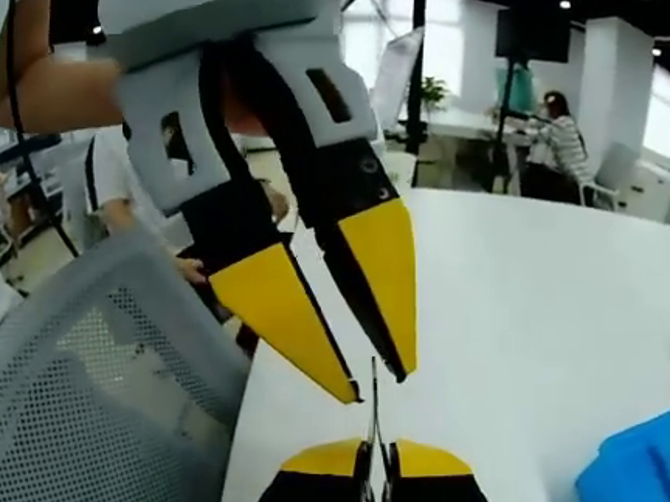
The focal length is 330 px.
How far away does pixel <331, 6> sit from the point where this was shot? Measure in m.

0.100

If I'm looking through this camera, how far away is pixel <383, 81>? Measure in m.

0.792

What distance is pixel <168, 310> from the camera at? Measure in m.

0.224

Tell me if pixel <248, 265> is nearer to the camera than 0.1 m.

yes

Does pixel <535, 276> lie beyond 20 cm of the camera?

yes

